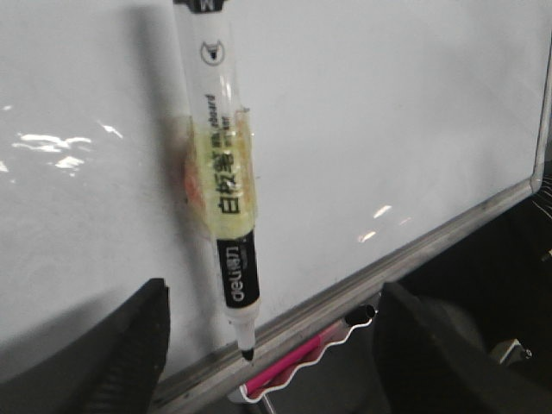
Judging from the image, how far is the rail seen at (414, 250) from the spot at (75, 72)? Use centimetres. 22.9cm
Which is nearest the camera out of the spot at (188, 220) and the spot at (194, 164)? the spot at (194, 164)
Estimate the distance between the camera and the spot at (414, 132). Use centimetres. 25.7cm
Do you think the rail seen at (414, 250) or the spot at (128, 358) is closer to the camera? the spot at (128, 358)
